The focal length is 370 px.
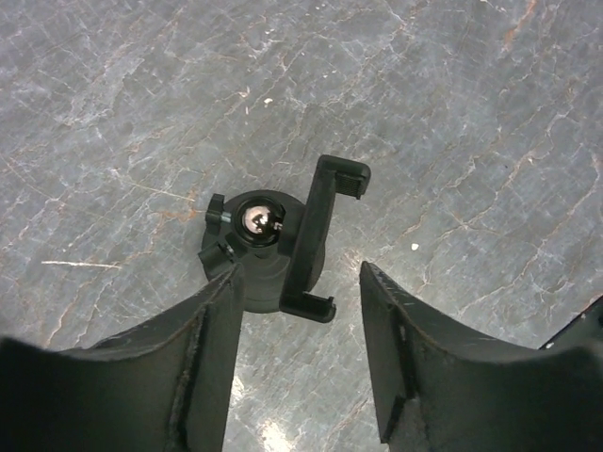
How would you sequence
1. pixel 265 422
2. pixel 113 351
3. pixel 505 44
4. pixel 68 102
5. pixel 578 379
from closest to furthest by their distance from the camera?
pixel 578 379, pixel 113 351, pixel 265 422, pixel 68 102, pixel 505 44

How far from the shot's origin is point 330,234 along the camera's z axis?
13.89 inches

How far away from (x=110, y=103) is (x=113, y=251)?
0.472 feet

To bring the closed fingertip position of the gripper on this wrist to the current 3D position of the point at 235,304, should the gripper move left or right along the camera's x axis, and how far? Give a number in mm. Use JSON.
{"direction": "left", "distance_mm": 24}

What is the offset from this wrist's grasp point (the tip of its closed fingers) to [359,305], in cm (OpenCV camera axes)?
(5.1, 5.5, 19.6)

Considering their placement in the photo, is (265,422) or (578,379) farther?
(265,422)

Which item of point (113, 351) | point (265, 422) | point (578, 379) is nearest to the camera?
point (578, 379)

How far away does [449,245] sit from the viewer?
0.36m

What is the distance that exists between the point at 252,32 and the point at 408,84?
0.555ft

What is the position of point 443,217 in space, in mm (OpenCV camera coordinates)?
(135, -9, 364)

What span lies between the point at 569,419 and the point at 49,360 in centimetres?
5.6

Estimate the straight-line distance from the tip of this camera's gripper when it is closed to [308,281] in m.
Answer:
0.01

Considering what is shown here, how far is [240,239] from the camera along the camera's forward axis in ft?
0.58

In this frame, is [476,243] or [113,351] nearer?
[113,351]

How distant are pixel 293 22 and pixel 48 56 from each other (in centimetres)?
24.2

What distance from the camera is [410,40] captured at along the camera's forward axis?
0.39 m

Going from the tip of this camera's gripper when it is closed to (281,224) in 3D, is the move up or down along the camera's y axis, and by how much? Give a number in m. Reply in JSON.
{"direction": "up", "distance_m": 0.020}

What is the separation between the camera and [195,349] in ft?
0.28

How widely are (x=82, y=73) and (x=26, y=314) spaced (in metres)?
0.23

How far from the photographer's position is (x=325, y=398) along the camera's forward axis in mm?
332

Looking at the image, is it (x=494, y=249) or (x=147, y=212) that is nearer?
(x=147, y=212)

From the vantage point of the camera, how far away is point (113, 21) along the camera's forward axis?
1.195 feet

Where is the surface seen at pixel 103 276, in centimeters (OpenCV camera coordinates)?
(-18.4, 4.4, 33.1)

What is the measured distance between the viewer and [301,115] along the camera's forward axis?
0.37 meters

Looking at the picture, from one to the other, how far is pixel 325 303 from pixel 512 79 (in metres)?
0.36

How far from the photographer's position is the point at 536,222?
14.65 inches

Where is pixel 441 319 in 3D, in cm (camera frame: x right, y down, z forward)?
(3.3, 2.3, 9.1)
